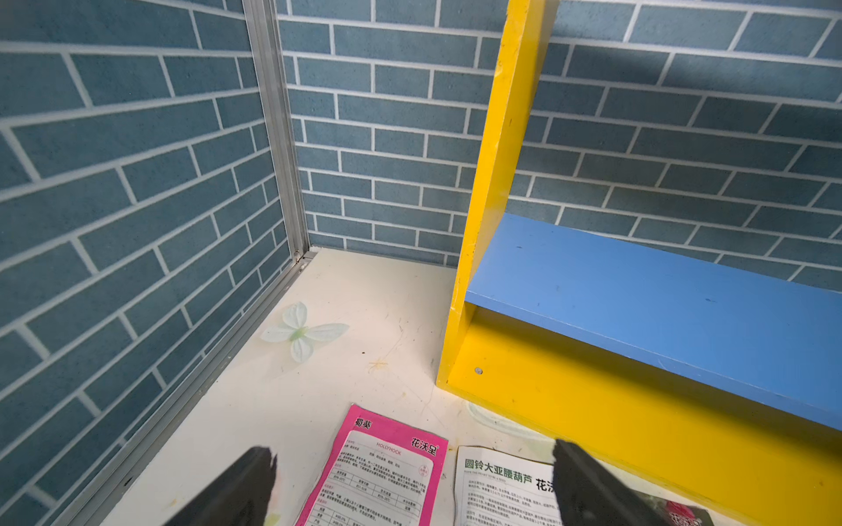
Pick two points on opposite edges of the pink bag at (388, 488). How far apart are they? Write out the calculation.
Physical size ≈ 10.7 cm
Opposite edges: (325, 465), (433, 505)
Size in pixels = √((433 - 325)² + (505 - 465)²) = 115 px
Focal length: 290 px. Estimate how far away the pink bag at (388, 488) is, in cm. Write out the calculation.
Distance from the camera = focal length × physical size / size in pixels = 290 × 10.7 / 115 = 27.0 cm
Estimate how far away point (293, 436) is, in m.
0.304
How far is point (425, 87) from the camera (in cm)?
45.1
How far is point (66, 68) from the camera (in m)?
0.245
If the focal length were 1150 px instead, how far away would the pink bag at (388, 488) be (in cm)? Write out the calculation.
Distance from the camera = focal length × physical size / size in pixels = 1150 × 10.7 / 115 = 107.0 cm
